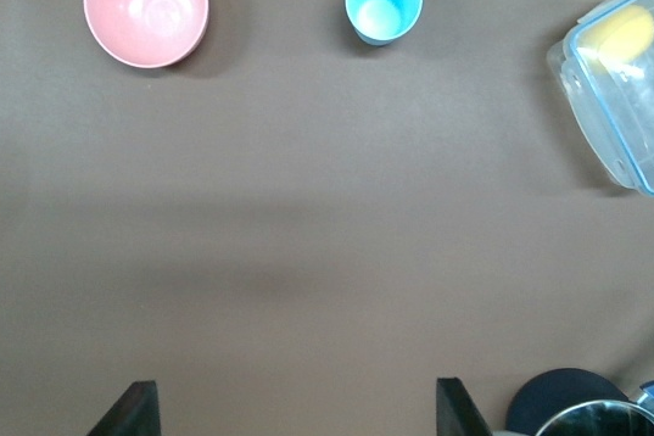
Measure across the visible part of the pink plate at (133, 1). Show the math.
Physical size ≈ 13.0 cm
Opposite edges: (84, 1), (207, 1)
Size in the image = 207 - 84 = 123 px
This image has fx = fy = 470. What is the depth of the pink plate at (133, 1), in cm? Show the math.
Distance = focal length × physical size / size in the image = 470 × 13.0 / 123 = 49.7 cm
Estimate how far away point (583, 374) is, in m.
0.582
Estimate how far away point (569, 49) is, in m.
0.455
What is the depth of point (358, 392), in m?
0.610
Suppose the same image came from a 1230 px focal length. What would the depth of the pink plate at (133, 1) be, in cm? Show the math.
Distance = focal length × physical size / size in the image = 1230 × 13.0 / 123 = 130.0 cm
